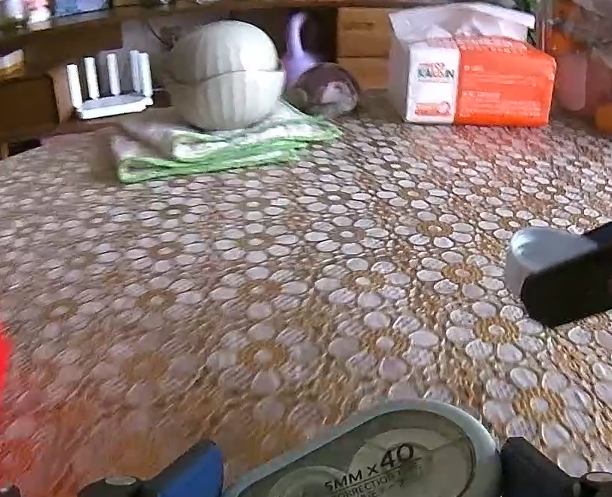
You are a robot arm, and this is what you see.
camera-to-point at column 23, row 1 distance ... 1542 mm
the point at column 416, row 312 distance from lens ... 235 mm
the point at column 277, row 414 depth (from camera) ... 187 mm
